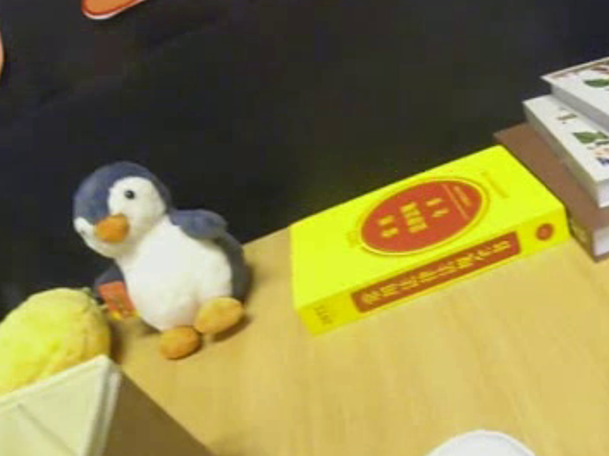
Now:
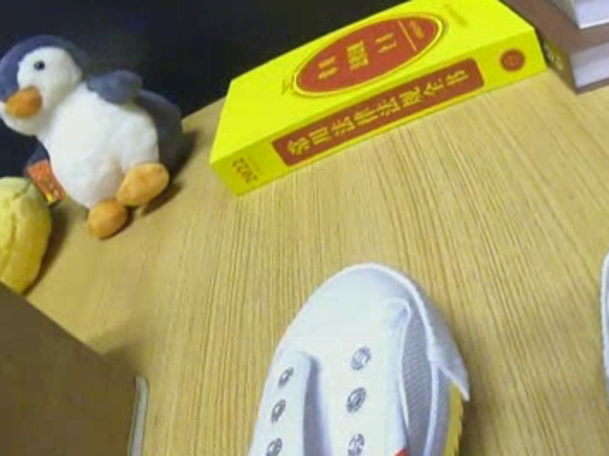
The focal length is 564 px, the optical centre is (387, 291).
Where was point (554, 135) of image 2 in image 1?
[580, 297]
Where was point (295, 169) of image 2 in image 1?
[365, 316]
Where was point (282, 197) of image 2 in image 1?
[359, 340]
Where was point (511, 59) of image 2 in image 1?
[544, 231]
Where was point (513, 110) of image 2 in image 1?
[546, 275]
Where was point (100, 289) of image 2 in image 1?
[185, 405]
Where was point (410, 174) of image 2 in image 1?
[470, 328]
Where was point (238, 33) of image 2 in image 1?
[284, 166]
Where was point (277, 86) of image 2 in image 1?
[343, 238]
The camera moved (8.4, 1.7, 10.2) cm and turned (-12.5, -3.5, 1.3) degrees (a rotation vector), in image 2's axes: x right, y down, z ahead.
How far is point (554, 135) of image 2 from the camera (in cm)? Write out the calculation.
Same point in image 1: (580, 297)
Lens distortion: too large to triangulate
Estimated depth ~ 33.9 cm
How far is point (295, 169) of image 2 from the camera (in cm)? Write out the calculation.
Same point in image 1: (365, 316)
Lens distortion: too large to triangulate
Estimated depth ~ 44.2 cm
